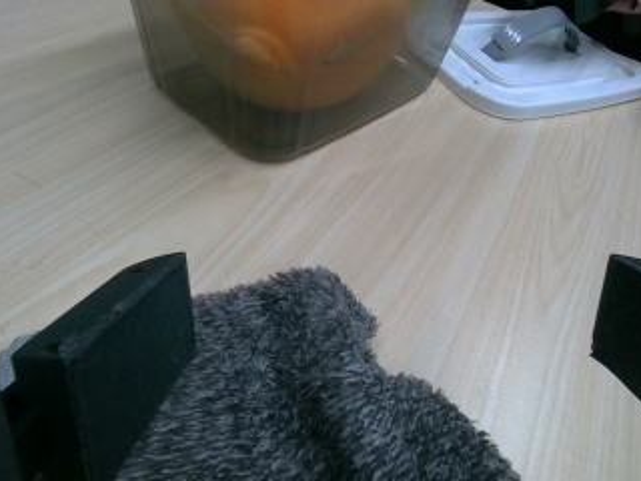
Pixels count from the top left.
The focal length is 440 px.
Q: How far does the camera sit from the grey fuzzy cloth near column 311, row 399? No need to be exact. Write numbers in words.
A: fourteen centimetres
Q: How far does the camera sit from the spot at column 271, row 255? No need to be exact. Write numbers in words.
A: twenty-two centimetres
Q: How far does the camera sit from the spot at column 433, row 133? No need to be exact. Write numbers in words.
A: thirty-one centimetres
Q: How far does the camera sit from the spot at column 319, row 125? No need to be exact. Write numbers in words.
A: twenty-six centimetres
